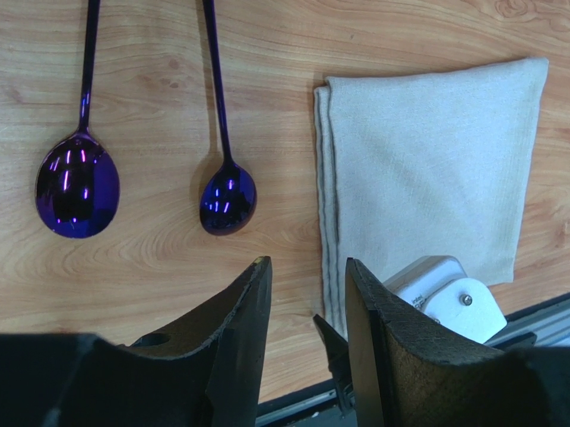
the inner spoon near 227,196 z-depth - 24.4 cm
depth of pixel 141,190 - 23.7 cm
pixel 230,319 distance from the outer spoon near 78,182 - 15.2 cm
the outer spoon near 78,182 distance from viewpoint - 20.0 cm
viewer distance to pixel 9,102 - 19.4 cm
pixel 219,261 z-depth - 27.9 cm
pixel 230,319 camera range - 8.5 cm
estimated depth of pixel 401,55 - 28.9 cm
